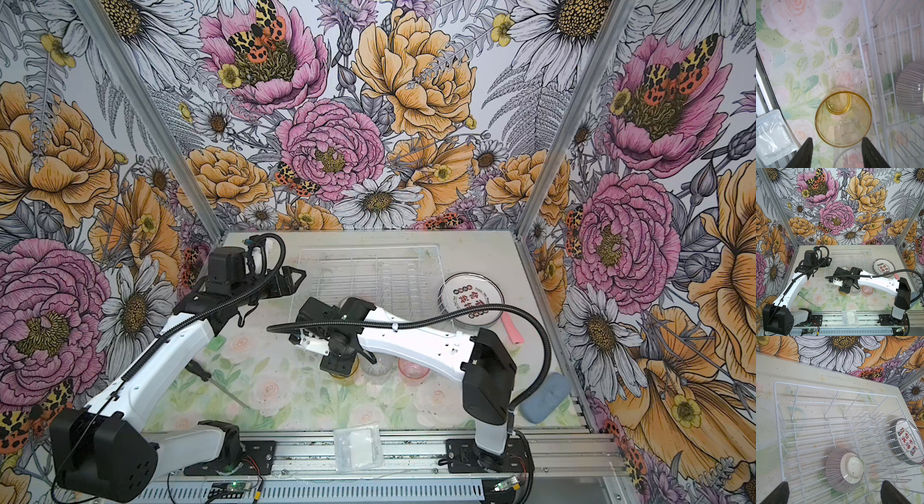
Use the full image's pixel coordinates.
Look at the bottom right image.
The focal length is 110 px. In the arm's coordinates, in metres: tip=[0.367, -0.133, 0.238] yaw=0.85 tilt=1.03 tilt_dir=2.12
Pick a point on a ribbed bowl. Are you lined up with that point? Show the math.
Ribbed bowl: pixel (842, 469)
Where the gripper would land if lowered straight down: (795, 490)
Error right in the image: about 0.096 m
Error up in the image: about 0.039 m
Image right, in the arm's axes = (cos(yaw), sin(yaw)) = (cos(0.85), sin(0.85)) = (0.660, 0.751)
Image up, in the arm's axes = (-sin(yaw), cos(yaw)) = (-0.751, 0.660)
Move = error right * image right + error up * image up = 0.096 * (0.660, 0.751) + 0.039 * (-0.751, 0.660) = (0.034, 0.098) m
New position = tip + move = (0.367, -0.133) + (0.034, 0.098) = (0.401, -0.035) m
Distance to move = sqrt(0.034^2 + 0.098^2) = 0.104 m
Lined up (within 0.02 m)? 0.104 >= 0.02, so no
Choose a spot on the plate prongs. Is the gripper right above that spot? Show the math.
Plate prongs: pixel (870, 424)
Where the gripper would land if lowered straight down: (795, 490)
Error right in the image: about 0.285 m
Error up in the image: about 0.232 m
Image right, in the arm's axes = (cos(yaw), sin(yaw)) = (cos(0.85), sin(0.85)) = (0.660, 0.751)
Image up, in the arm's axes = (-sin(yaw), cos(yaw)) = (-0.751, 0.660)
Move = error right * image right + error up * image up = 0.285 * (0.660, 0.751) + 0.232 * (-0.751, 0.660) = (0.014, 0.367) m
New position = tip + move = (0.367, -0.133) + (0.014, 0.367) = (0.381, 0.234) m
Distance to move = sqrt(0.014^2 + 0.367^2) = 0.367 m
Lined up (within 0.02 m)? 0.367 >= 0.02, so no
